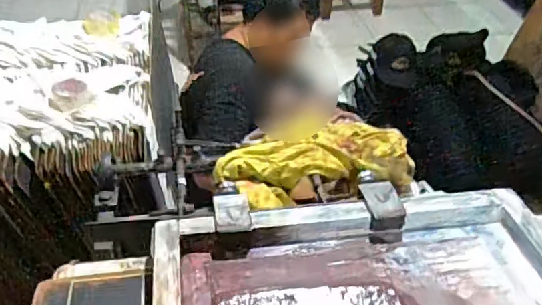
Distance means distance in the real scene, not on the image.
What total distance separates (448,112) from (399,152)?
118.1 cm

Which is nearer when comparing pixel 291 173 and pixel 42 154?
pixel 291 173

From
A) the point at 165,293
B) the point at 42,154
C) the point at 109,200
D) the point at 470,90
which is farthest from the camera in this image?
the point at 470,90

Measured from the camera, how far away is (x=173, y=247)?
0.738 metres

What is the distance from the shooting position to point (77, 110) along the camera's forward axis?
52.46 inches

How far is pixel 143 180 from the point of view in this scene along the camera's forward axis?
1.302m

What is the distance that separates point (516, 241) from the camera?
0.791m

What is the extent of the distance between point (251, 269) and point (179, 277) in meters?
0.109

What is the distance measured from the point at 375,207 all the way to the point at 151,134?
701mm

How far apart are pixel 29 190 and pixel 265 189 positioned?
69.5 centimetres

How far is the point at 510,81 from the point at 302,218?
5.646 ft

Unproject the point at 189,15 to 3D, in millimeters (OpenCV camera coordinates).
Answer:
(-396, -661, 2578)

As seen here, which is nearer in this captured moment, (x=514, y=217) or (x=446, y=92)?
(x=514, y=217)

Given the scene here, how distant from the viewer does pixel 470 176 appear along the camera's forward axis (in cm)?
197.9

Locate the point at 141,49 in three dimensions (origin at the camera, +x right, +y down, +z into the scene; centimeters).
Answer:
(-38.0, -30.0, 155.9)

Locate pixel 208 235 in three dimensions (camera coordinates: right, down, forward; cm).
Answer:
(-9.2, 12.2, 78.6)

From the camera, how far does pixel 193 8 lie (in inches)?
105.20

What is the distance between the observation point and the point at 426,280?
2.442ft

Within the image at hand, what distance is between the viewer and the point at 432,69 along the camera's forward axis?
2.091 metres

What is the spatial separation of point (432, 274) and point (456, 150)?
135.2 centimetres

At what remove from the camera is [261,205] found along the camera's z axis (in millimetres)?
872

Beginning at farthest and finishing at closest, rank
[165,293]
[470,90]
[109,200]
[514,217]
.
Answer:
1. [470,90]
2. [109,200]
3. [514,217]
4. [165,293]

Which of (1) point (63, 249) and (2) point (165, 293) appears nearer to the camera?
(2) point (165, 293)
